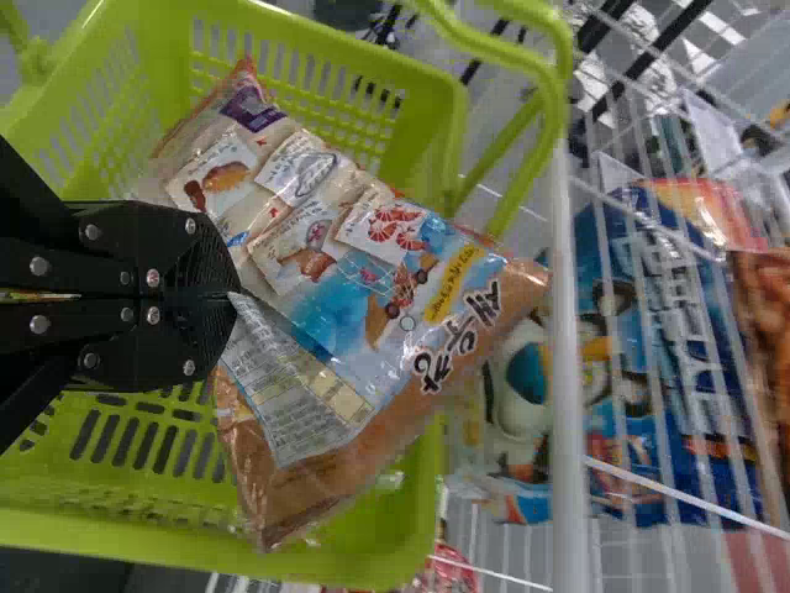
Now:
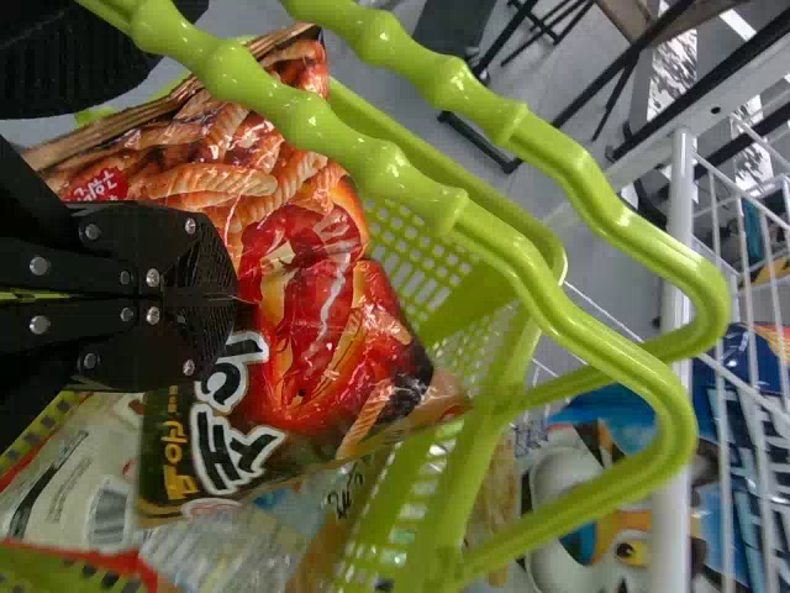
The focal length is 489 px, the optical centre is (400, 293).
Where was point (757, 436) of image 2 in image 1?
[651, 266]
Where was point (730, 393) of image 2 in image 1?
[628, 239]
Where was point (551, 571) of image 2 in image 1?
[514, 417]
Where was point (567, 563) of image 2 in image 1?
[525, 407]
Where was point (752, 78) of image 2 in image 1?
out of view
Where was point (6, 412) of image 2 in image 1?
on the gripper
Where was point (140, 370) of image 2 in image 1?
on the gripper
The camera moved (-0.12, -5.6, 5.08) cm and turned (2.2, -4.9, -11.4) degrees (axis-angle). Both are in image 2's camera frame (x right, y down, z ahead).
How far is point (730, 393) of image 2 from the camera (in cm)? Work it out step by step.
In image 1: (628, 239)
Lens distortion: small
With the camera's turn undone = (628, 239) rotated by (-2.2, 4.9, 11.4) degrees = (685, 308)
Parallax in y = 308 − 393 = -85 px
Pixels from centre = 308 − 293 = 15 px
Depth = (focal length × move down − pixels from centre × move ahead) ÷ parallax = (489 × (-5.6) − 15 × 5.08) ÷ (-85) = (-2738.4 − 76.2) ÷ (-85) = -2814.6 ÷ (-85) = 33.1 cm
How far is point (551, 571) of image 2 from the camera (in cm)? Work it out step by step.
In image 1: (514, 417)
Lens distortion: small
With the camera's turn undone = (514, 417) rotated by (-2.2, 4.9, 11.4) degrees = (531, 465)
Parallax in y = 465 − 571 = -106 px
Pixels from centre = 465 − 293 = 172 px
Depth = (focal length × move down − pixels from centre × move ahead) ÷ parallax = (489 × (-5.6) − 172 × 5.08) ÷ (-106) = (-2738.4 − 873.76) ÷ (-106) = -3612.16 ÷ (-106) = 34.1 cm
